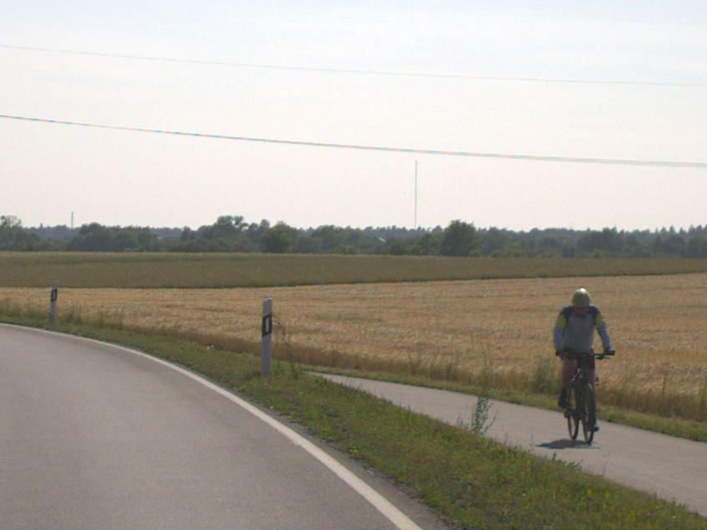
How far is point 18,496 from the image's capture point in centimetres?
1866

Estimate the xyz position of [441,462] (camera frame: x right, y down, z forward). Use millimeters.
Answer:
(646, 1438, 21032)

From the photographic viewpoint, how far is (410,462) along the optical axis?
20.9m

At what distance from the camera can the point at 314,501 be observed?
18.2 metres

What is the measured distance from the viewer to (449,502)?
1801 cm

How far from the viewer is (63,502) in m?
18.0

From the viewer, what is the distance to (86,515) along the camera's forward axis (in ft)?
56.6

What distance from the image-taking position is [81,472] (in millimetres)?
20220

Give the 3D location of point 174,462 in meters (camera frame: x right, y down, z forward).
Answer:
(-1.33, 1.46, 21.28)

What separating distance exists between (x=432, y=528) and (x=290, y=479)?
3.79 meters

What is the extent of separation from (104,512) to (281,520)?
47.5 inches

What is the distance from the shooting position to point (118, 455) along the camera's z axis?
866 inches

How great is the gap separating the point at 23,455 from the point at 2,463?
0.90m

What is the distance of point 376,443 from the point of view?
23.1 m

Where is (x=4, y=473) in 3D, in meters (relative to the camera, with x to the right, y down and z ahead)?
(-2.46, 1.46, 20.15)

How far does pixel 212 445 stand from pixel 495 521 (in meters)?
6.90

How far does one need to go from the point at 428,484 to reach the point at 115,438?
541 cm
